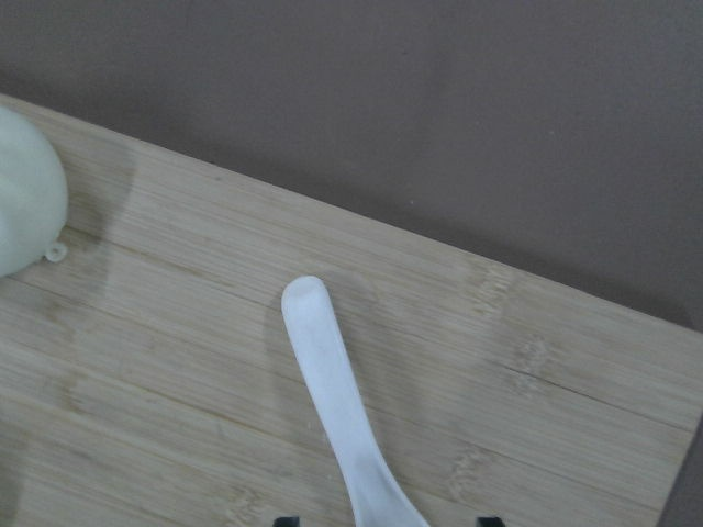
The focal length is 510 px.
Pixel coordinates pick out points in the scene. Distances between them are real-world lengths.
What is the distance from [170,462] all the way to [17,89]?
6.14 inches

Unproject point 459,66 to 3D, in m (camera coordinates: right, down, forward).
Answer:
(0.040, -0.074, 0.188)

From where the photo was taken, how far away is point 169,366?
0.616 feet

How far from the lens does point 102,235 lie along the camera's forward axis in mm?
185

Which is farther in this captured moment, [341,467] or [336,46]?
[336,46]

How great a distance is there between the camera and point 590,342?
179 mm

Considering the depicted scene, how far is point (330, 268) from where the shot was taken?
0.596ft

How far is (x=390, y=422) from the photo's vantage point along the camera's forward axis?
184mm

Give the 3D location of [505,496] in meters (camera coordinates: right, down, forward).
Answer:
(0.055, 0.083, 0.184)

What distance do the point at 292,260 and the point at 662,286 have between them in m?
0.137

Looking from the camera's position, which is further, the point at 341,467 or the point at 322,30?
the point at 322,30

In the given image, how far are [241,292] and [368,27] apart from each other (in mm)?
108

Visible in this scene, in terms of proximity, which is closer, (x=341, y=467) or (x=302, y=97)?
(x=341, y=467)

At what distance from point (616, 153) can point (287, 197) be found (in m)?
0.121

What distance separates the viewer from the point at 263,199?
18.1cm

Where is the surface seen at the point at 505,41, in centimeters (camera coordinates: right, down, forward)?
(5.6, -8.3, 18.7)

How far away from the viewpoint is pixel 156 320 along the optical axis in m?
0.187

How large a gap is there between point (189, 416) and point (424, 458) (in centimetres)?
8.7

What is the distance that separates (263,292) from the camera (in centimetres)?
18.4

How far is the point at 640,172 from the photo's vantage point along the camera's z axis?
7.36 inches
